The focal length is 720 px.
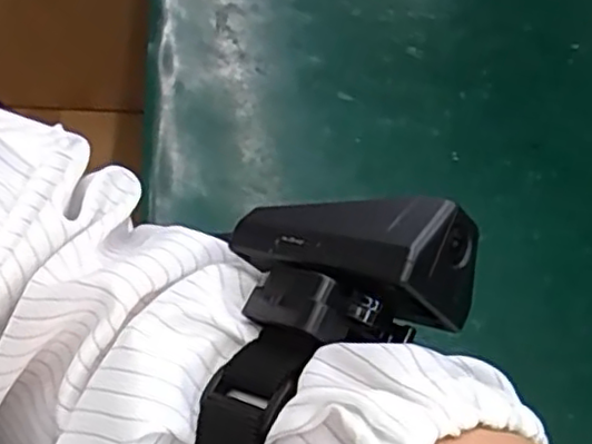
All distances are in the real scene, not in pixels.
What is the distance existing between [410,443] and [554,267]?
0.898 ft

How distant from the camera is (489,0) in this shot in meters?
0.60

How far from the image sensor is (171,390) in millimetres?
191

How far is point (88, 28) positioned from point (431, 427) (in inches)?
37.21

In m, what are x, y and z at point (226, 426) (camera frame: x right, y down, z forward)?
(-0.017, 0.051, 0.185)

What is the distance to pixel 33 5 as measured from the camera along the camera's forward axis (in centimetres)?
101.3

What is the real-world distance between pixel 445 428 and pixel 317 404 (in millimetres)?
30

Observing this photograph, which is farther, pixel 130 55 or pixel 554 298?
pixel 130 55

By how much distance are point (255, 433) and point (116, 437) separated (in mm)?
36

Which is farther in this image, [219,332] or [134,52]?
[134,52]

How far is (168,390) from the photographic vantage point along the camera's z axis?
0.19m

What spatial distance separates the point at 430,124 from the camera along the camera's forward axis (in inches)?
19.67

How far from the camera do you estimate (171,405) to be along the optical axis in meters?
0.19

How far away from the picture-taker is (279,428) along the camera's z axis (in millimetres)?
170

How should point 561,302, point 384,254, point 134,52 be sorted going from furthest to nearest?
point 134,52, point 561,302, point 384,254

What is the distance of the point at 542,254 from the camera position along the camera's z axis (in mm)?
403

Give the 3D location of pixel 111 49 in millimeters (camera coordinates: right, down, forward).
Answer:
(-246, -233, 997)

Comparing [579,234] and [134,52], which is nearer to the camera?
[579,234]

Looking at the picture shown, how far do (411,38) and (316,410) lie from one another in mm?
452

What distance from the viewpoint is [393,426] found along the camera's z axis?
152mm

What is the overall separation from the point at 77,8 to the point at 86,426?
0.89m

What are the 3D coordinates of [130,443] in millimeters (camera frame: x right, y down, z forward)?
(-40, 54, 183)

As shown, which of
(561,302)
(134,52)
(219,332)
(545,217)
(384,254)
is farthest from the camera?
(134,52)
